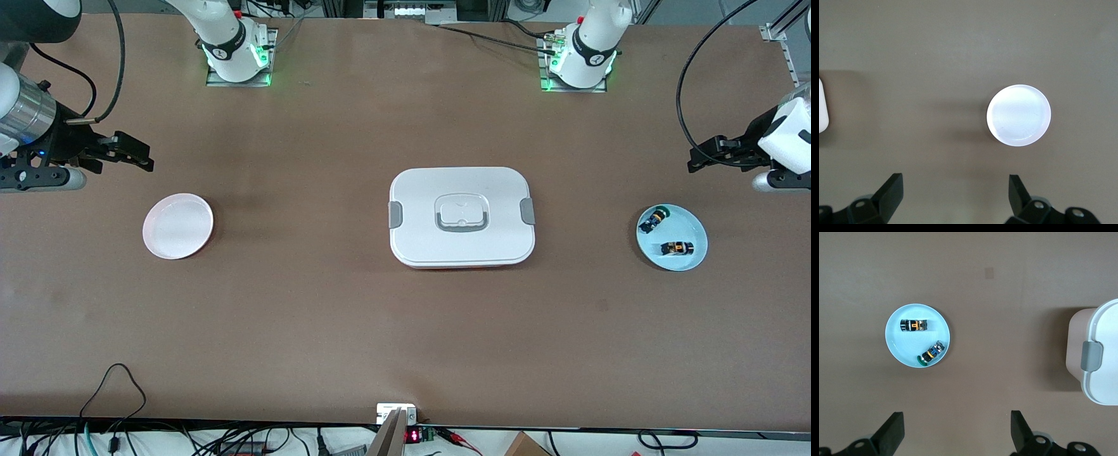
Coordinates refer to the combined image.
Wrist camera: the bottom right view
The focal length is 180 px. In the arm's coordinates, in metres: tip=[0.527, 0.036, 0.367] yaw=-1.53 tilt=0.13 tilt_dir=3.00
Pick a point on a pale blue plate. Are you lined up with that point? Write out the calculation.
Pale blue plate: pixel (899, 337)
Spot straight below the gripper: (969, 338)
Offset right in the image ≈ -0.207 m
Offset up in the image ≈ 0.009 m
Image right, in the arm's axes = (cos(yaw), sin(yaw)) = (cos(-1.53), sin(-1.53)) = (0.041, -0.999)
Image up, in the arm's axes = (-sin(yaw), cos(yaw)) = (0.999, 0.041)
Move = offset right * image right + offset up * image up = -0.207 * (0.041, -0.999) + 0.009 * (0.999, 0.041) = (0.001, 0.207) m
Goal = tip + move = (0.527, 0.036) + (0.001, 0.207) = (0.528, 0.243) m
Length of the move = sqrt(0.001^2 + 0.207^2) = 0.207 m
Lined up (within 0.02 m)? 0.207 >= 0.02, so no
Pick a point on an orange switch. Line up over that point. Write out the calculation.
Orange switch: pixel (914, 325)
Spot straight below the gripper: (969, 338)
Offset right in the image ≈ -0.147 m
Offset up in the image ≈ 0.046 m
Image right, in the arm's axes = (cos(yaw), sin(yaw)) = (cos(-1.53), sin(-1.53)) = (0.041, -0.999)
Image up, in the arm's axes = (-sin(yaw), cos(yaw)) = (0.999, 0.041)
Move = offset right * image right + offset up * image up = -0.147 * (0.041, -0.999) + 0.046 * (0.999, 0.041) = (0.040, 0.149) m
Goal = tip + move = (0.527, 0.036) + (0.040, 0.149) = (0.567, 0.185) m
Length of the move = sqrt(0.040^2 + 0.149^2) = 0.154 m
Lined up already (within 0.02 m)? 0.154 >= 0.02, so no
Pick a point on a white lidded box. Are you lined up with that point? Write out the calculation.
White lidded box: pixel (1104, 386)
Spot straight below the gripper: (969, 338)
Offset right in the image ≈ 0.296 m
Offset up in the image ≈ -0.080 m
Image right, in the arm's axes = (cos(yaw), sin(yaw)) = (cos(-1.53), sin(-1.53)) = (0.041, -0.999)
Image up, in the arm's axes = (-sin(yaw), cos(yaw)) = (0.999, 0.041)
Move = offset right * image right + offset up * image up = 0.296 * (0.041, -0.999) + (-0.080) * (0.999, 0.041) = (-0.068, -0.299) m
Goal = tip + move = (0.527, 0.036) + (-0.068, -0.299) = (0.459, -0.263) m
Length of the move = sqrt((-0.068)^2 + (-0.299)^2) = 0.307 m
Lined up (within 0.02 m)? 0.307 >= 0.02, so no
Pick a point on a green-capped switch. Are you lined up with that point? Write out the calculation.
Green-capped switch: pixel (931, 354)
Spot straight below the gripper: (969, 338)
Offset right in the image ≈ -0.107 m
Offset up in the image ≈ -0.036 m
Image right, in the arm's axes = (cos(yaw), sin(yaw)) = (cos(-1.53), sin(-1.53)) = (0.041, -0.999)
Image up, in the arm's axes = (-sin(yaw), cos(yaw)) = (0.999, 0.041)
Move = offset right * image right + offset up * image up = -0.107 * (0.041, -0.999) + (-0.036) * (0.999, 0.041) = (-0.040, 0.105) m
Goal = tip + move = (0.527, 0.036) + (-0.040, 0.105) = (0.487, 0.141) m
Length of the move = sqrt((-0.040)^2 + 0.105^2) = 0.112 m
Lined up (within 0.02 m)? 0.112 >= 0.02, so no
